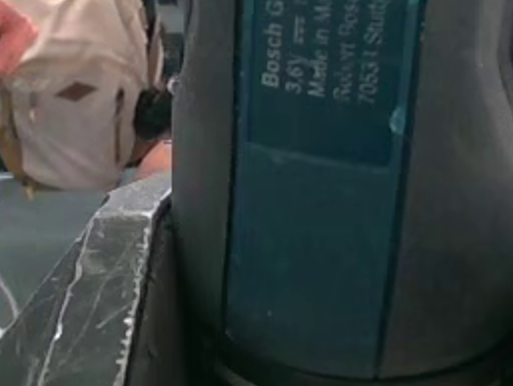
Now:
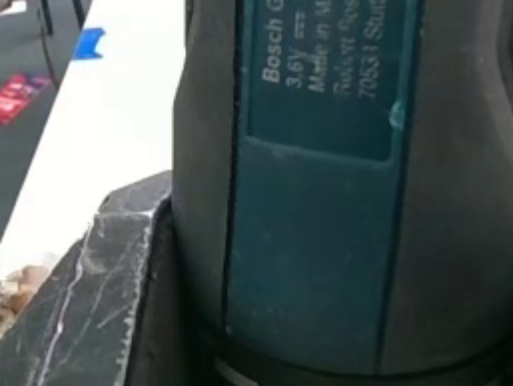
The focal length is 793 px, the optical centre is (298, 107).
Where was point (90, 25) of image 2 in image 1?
hidden
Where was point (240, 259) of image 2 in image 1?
on the gripper
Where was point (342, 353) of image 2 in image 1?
on the gripper
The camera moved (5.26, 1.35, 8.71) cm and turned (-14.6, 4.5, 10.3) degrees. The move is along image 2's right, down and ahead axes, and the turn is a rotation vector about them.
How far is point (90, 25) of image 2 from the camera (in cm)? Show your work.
Match in image 1: hidden, so can't triangulate
Estimated depth ≈ 55.3 cm
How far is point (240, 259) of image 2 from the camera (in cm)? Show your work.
Match in image 1: it moves with the camera, so can't triangulate
Estimated depth ≈ 7.2 cm
